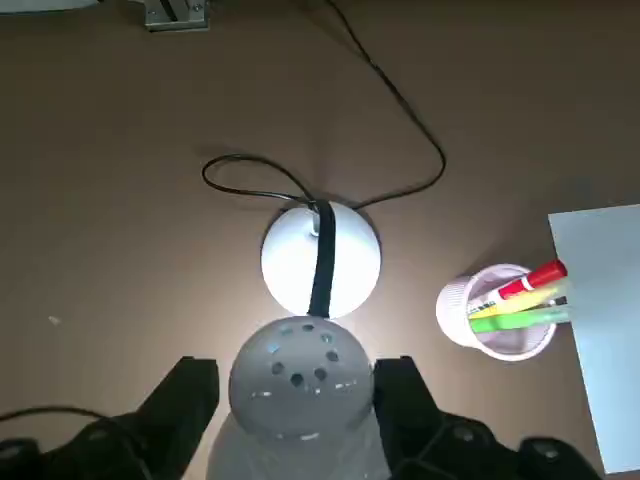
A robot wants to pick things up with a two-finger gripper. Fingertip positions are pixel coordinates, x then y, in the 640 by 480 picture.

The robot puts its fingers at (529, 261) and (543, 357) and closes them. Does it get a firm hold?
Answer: Yes

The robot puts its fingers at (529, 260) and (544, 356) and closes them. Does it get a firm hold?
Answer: Yes

